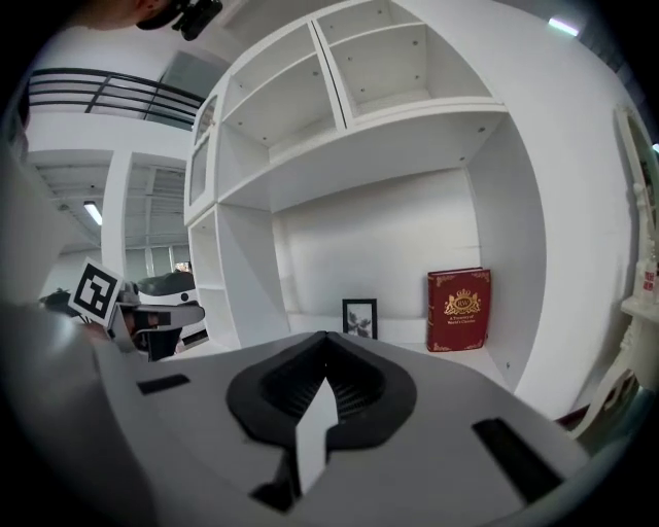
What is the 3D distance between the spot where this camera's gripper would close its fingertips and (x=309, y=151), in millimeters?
293

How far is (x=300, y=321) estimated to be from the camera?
589 millimetres

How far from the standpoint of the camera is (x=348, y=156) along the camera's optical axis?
28.7cm

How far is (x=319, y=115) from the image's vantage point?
0.46 meters

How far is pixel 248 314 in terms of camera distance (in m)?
0.45

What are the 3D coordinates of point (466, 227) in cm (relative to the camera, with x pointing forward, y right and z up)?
(35.2, 39.1, 8.7)

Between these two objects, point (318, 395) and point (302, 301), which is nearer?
point (318, 395)

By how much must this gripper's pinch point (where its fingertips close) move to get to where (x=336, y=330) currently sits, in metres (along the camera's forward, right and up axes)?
(0.415, 0.032, -0.204)

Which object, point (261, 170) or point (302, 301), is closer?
point (261, 170)

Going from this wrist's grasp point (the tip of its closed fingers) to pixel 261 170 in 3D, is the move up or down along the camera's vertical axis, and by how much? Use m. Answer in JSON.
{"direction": "up", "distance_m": 0.248}

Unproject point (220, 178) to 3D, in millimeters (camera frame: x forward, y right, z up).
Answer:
(396, -338, 250)

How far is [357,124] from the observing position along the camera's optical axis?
207 mm

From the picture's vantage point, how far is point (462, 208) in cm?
35.1

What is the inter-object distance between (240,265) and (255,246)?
0.295ft

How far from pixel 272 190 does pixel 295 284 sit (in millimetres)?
410

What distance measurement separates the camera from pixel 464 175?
33.1 cm

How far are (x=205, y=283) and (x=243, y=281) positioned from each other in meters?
0.27

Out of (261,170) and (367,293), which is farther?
(367,293)

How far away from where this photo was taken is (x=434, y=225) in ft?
1.31

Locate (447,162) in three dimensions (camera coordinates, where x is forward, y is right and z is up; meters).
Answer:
(0.304, 0.304, 0.248)

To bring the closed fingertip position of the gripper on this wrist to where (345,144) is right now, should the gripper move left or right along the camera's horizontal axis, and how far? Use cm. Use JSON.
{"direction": "right", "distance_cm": 3.6}

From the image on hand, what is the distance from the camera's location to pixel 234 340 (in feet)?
1.74

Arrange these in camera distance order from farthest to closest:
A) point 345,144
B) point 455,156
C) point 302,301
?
point 302,301 → point 455,156 → point 345,144

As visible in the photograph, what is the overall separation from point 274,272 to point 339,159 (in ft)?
1.48

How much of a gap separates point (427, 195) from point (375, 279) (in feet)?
1.02

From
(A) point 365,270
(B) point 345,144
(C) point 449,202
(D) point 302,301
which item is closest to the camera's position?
(B) point 345,144

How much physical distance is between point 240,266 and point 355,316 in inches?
15.74
